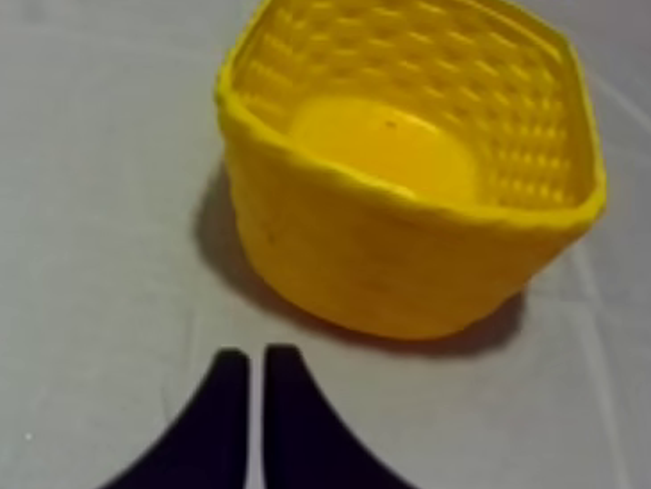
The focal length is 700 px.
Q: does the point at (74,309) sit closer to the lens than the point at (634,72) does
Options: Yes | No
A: Yes
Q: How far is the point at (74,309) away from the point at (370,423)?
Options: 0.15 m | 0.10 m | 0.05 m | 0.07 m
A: 0.15 m
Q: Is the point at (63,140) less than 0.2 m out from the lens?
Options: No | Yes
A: No
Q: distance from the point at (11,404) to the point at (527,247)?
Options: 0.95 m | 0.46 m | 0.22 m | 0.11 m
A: 0.22 m
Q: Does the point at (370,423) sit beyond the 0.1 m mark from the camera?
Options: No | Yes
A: Yes
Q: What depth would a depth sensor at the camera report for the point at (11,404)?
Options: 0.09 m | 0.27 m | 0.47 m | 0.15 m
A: 0.27 m
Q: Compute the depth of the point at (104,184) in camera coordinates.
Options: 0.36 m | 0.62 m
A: 0.36 m
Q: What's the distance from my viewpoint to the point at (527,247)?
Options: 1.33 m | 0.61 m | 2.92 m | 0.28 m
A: 0.28 m
